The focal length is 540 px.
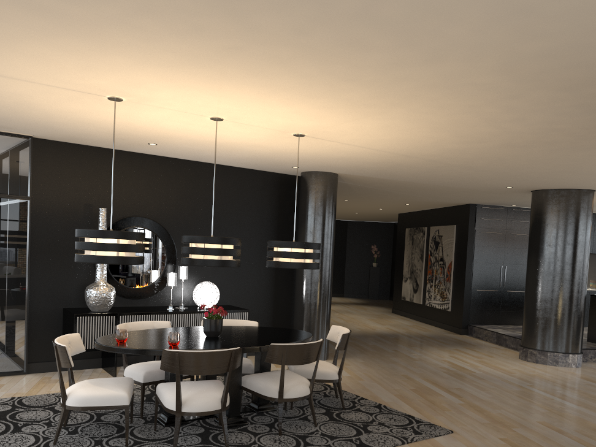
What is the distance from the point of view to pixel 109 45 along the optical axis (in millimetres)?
3275

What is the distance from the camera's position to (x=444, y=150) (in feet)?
19.4

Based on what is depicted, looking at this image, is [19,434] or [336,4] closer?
[336,4]

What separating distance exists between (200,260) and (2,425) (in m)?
2.14

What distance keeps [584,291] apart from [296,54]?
6983 millimetres

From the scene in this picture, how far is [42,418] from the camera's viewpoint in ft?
15.0

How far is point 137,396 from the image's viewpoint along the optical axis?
5387 mm

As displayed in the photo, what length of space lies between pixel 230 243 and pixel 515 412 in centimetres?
350

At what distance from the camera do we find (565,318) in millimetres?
8246

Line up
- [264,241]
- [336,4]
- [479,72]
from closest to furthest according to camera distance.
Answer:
[336,4] → [479,72] → [264,241]

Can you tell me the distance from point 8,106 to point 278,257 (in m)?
2.74

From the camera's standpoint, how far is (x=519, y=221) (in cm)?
1149

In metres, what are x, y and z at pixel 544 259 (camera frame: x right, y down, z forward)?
(3.85, 0.56, 8.47)

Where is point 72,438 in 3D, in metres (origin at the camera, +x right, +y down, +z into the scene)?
(-1.79, 1.70, 4.13)

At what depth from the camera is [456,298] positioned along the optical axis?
11.5m

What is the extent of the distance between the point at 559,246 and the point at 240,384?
5.92m

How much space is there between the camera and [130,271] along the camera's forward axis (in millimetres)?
6877

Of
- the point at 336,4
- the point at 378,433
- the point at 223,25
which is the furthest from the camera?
the point at 378,433

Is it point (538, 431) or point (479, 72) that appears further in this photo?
point (538, 431)

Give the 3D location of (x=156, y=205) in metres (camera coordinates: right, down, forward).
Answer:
(-1.84, -0.24, 7.11)

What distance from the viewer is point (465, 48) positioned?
3.06m

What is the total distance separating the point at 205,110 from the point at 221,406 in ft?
8.05

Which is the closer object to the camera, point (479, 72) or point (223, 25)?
point (223, 25)
